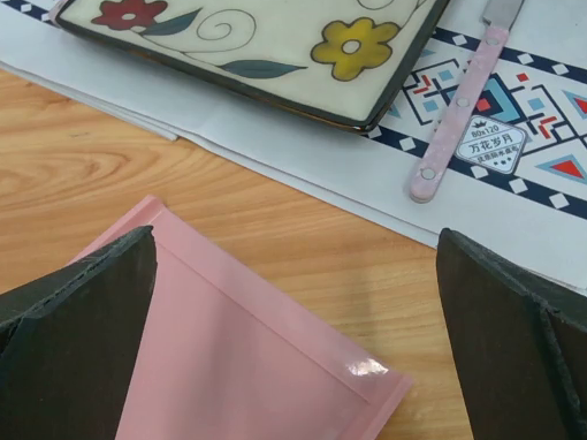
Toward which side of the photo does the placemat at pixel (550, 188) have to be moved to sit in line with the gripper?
Left
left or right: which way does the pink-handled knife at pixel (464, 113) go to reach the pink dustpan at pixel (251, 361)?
Left
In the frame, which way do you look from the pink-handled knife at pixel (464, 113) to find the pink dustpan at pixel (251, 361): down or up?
Down
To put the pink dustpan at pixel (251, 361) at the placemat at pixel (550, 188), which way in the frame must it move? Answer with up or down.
Up
